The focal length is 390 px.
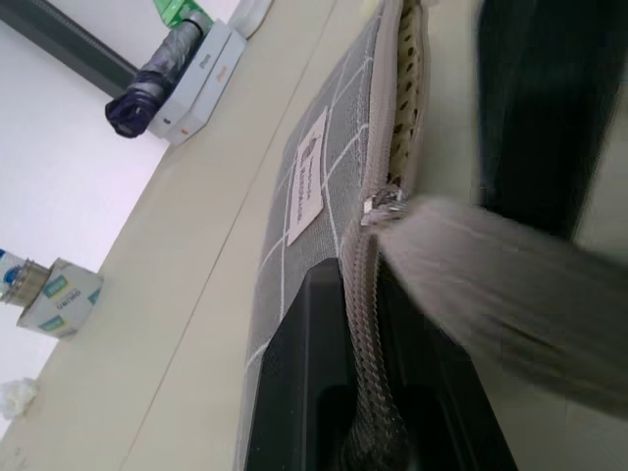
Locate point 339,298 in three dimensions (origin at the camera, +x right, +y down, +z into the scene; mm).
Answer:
(4, 11, 69)

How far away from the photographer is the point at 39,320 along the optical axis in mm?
452

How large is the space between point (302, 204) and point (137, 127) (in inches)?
17.83

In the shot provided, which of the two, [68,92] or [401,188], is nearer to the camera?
[401,188]

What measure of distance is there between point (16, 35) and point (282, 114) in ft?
2.57

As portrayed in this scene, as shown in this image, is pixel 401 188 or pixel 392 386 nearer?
pixel 392 386

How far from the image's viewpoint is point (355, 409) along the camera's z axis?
6.0 cm

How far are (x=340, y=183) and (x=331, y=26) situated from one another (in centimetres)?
27.9

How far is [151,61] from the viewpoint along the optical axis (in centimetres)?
52.9

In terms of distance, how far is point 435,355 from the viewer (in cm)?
6.2

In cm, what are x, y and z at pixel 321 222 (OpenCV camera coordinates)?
(0.2, -0.4, 11.7)

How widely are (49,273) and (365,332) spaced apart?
0.53 m

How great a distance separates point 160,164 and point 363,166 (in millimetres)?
583

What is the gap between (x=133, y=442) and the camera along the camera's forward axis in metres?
0.23

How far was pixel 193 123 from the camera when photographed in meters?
0.52

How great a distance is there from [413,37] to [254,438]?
11.5 cm

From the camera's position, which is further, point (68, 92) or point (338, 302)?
point (68, 92)

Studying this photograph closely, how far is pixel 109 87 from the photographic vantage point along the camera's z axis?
832mm

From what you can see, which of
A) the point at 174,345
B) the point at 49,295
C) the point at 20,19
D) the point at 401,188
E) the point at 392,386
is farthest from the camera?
the point at 20,19

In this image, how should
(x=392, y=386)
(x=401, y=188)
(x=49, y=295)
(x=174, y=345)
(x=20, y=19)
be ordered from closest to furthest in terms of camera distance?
(x=392, y=386)
(x=401, y=188)
(x=174, y=345)
(x=49, y=295)
(x=20, y=19)

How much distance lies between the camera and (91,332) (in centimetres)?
42.6

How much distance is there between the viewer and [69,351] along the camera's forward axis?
0.45m

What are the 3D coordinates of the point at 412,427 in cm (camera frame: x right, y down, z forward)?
(1.5, 3.0, 6.1)
